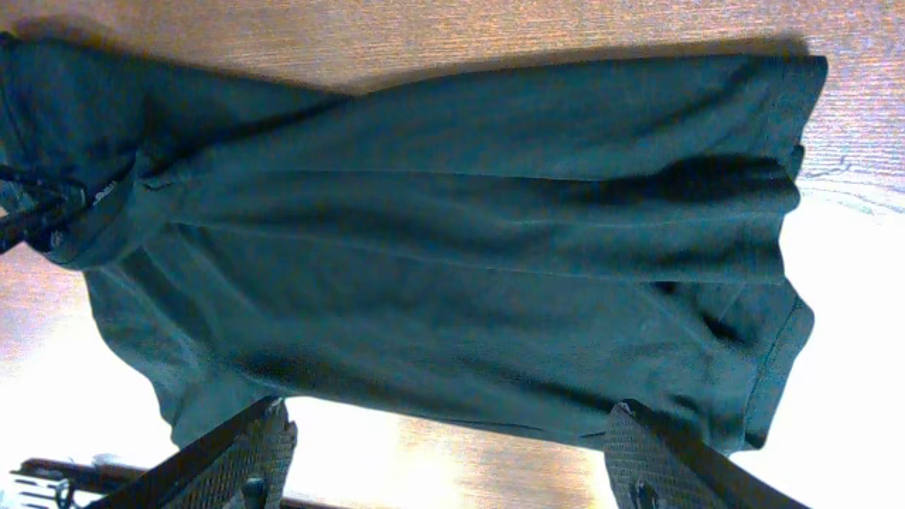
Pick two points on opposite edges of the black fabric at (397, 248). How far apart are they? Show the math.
True span: about 48.1 cm
Opposite edges: (62, 241), (779, 257)
Span in pixels = sqrt((779 - 62)^2 + (257 - 241)^2) = 717 px
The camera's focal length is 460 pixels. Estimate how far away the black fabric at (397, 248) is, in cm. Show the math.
Depth = focal length * true span / span in pixels = 460 * 48.1 / 717 = 30.9 cm
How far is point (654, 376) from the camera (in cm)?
33.1
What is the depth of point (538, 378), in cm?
35.3
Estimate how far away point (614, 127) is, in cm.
27.2
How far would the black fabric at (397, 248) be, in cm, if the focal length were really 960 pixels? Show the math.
Depth = focal length * true span / span in pixels = 960 * 48.1 / 717 = 64.4 cm
